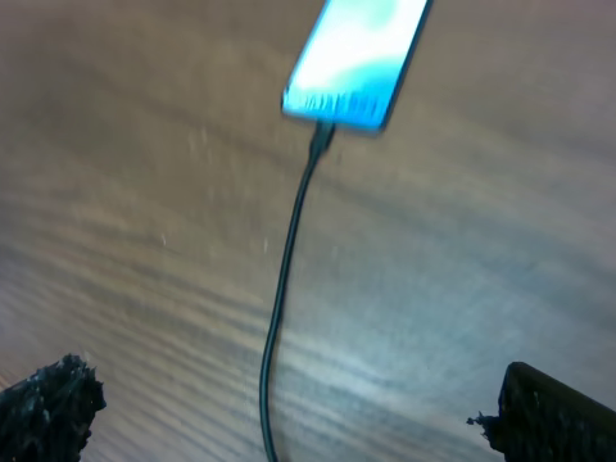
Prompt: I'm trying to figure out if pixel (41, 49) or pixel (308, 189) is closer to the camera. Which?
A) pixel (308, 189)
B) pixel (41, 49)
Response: A

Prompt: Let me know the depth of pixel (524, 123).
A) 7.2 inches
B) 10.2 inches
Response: B

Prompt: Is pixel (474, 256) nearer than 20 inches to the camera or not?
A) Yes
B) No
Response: A

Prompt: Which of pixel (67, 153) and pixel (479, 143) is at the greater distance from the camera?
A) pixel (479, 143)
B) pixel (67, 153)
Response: B

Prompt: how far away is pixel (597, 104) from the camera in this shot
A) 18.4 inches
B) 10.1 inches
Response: B

